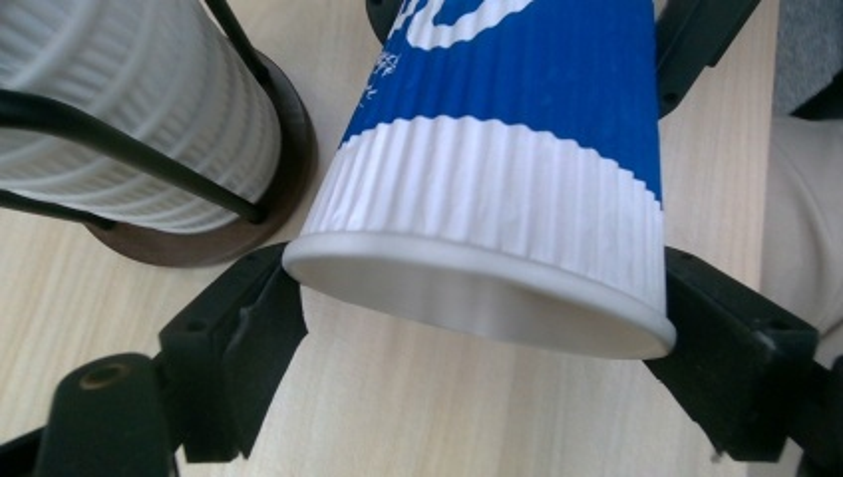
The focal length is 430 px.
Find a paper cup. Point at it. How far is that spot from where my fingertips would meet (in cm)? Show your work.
Where the fingertips would meet: pixel (458, 267), depth ≈ 11.4 cm
Paper cup: pixel (482, 233), depth ≈ 5.3 cm
Forward = object depth - fingertip depth = 5.3 - 11.4 = -6.1 cm
Right of the fingertips ≈ -0.2 cm
Down from the fingertips ≈ -0.8 cm
Straight-line distance = √(forward² + right² + down²) = √((-6.1)² + (-0.2)² + (-0.8)²) = 6.2 cm
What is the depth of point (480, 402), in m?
0.187
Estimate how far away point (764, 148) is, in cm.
20.9
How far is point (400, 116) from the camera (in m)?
0.062
